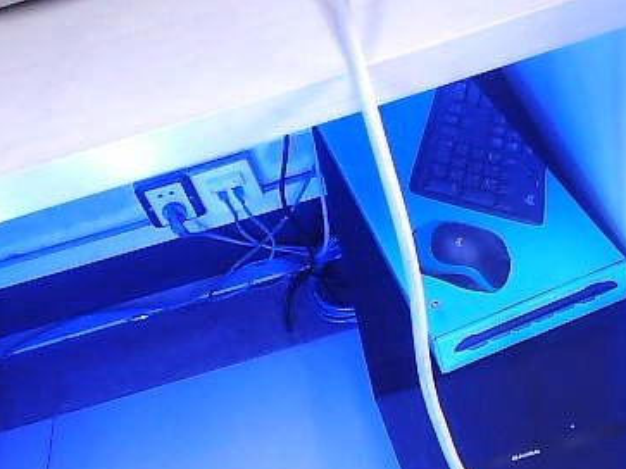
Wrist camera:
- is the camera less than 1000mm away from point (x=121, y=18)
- Yes
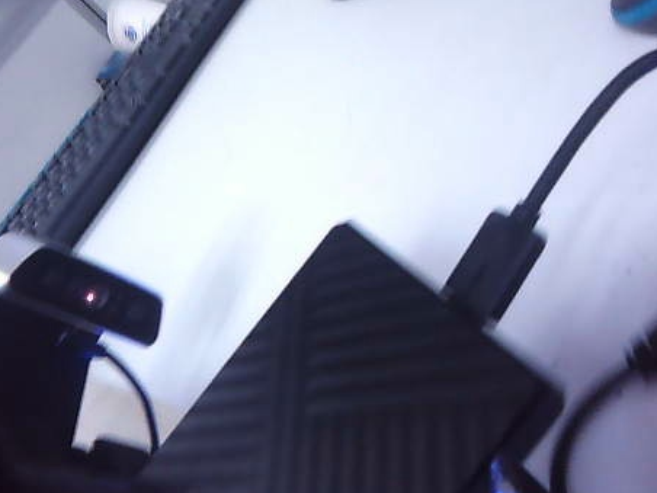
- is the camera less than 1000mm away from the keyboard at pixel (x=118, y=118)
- Yes
